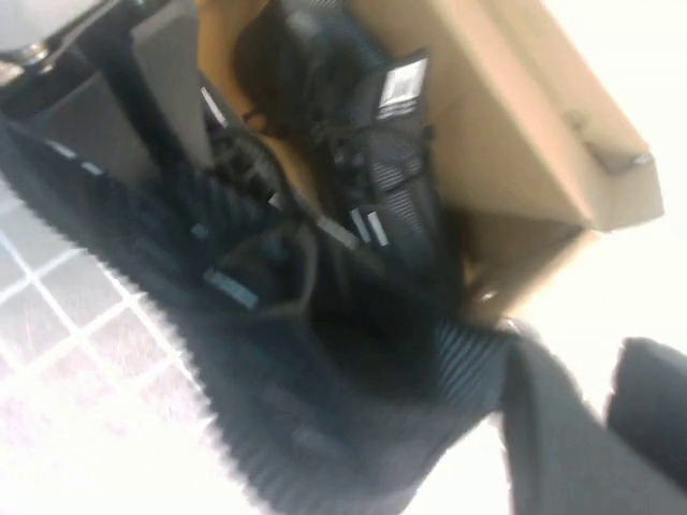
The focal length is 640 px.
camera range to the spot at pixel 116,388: 43 centimeters.
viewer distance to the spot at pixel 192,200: 20 centimeters.
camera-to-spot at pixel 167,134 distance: 19 centimeters.
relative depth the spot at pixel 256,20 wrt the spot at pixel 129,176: 29 centimeters.
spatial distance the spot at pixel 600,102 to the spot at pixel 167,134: 46 centimeters.
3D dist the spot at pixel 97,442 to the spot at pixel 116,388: 3 centimeters.
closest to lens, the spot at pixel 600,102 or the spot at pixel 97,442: The spot at pixel 97,442.
